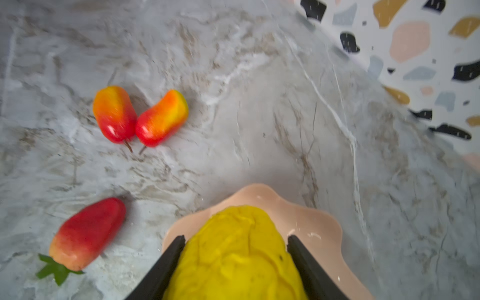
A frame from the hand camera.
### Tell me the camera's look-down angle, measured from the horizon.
Approximately 76°.

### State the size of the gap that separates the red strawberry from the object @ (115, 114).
Approximately 6.3 centimeters.

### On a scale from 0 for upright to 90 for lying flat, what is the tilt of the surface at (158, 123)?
Approximately 75°.

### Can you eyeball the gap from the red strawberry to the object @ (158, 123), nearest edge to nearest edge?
Approximately 7.1 centimeters.

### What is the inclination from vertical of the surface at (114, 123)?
Approximately 76°.

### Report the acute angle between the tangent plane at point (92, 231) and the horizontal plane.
Approximately 38°.

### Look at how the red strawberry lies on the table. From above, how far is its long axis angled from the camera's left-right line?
Approximately 49°.

